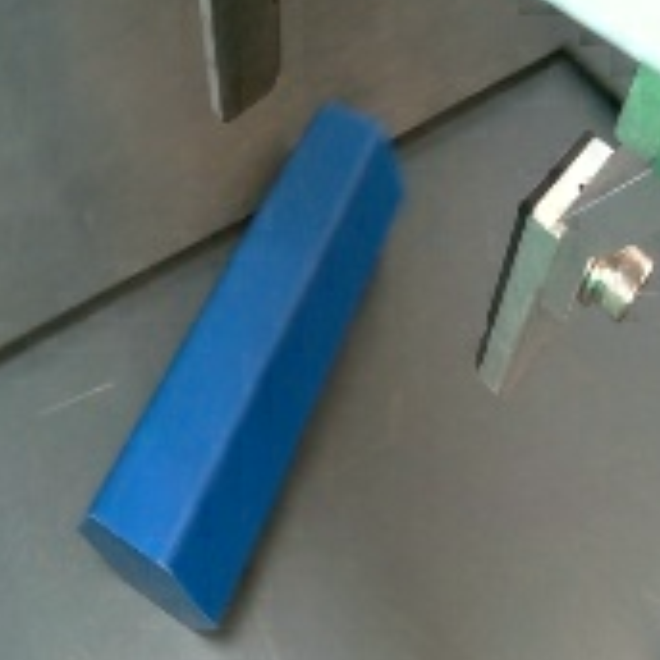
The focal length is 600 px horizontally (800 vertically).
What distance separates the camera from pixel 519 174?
0.29 metres

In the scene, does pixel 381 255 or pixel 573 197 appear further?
pixel 381 255

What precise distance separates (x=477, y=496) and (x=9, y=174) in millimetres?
198

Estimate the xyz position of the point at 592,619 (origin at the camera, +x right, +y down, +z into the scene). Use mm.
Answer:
(87, 72, 200)

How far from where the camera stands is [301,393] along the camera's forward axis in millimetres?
203

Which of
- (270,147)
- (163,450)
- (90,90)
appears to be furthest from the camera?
(270,147)

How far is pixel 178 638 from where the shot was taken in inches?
7.64

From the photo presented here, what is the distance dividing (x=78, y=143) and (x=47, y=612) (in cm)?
13.1

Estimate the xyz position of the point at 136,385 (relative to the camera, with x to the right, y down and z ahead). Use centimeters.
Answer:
(-7.6, 1.6, 23.5)

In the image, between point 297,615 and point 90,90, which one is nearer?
point 297,615

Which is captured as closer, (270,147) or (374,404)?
(374,404)

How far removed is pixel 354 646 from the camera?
0.638 ft

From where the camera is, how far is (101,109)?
0.24 m

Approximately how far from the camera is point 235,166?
10.29 inches

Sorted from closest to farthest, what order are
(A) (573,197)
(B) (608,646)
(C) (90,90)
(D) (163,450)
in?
(A) (573,197), (D) (163,450), (B) (608,646), (C) (90,90)

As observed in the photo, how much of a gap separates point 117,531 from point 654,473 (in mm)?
189

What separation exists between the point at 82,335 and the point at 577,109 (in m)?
0.26

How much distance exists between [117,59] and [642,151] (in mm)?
202

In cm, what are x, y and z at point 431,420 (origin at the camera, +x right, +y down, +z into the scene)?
(3.9, 2.6, 23.2)

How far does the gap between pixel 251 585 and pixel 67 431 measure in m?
0.09

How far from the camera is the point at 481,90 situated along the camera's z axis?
309mm

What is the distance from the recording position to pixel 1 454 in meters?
0.22

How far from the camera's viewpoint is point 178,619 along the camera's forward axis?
0.639 ft
